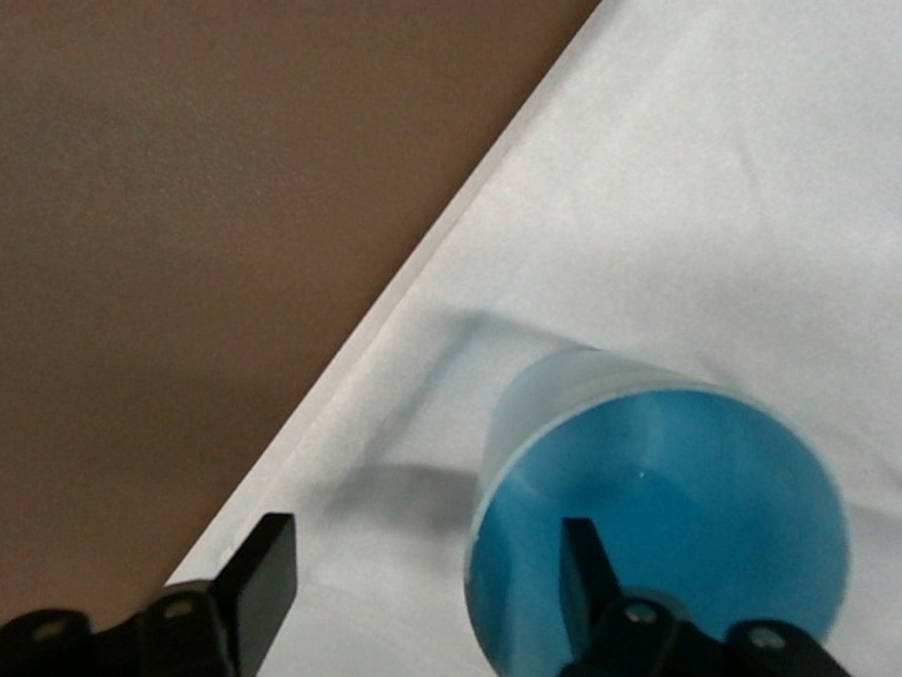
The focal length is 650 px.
Input: Measuring sideways from the white cloth @ (738,195), which edge of the frame, left or right, could a ruler reach in the shortest distance?
Output: right
Input: To place a caption next to the blue cup @ (716,511) inside the gap between the blue cup @ (716,511) and the gripper, should it sit to the left or right of the blue cup @ (716,511)?
Output: left
